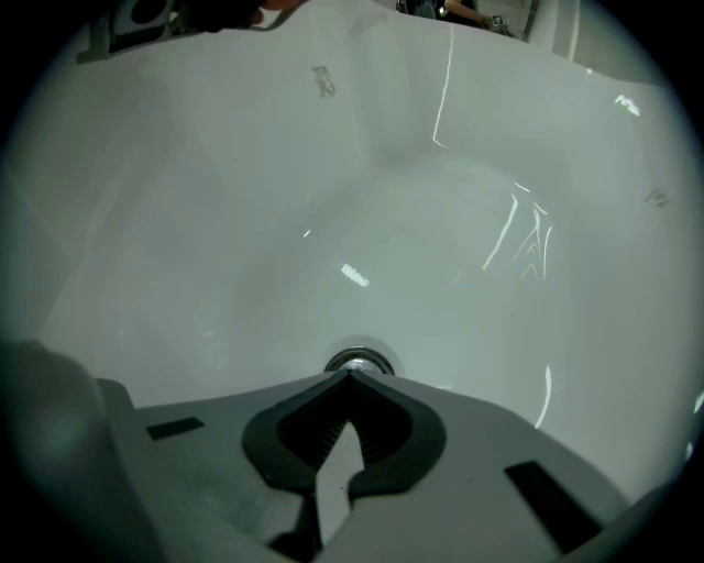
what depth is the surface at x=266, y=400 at 2.5 inches.
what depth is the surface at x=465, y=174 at 13.2 inches.
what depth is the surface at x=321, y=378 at 3.8 inches.
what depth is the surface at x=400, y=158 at 14.3 inches.
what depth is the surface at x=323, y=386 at 3.4 inches.
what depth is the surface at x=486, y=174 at 13.2 inches.
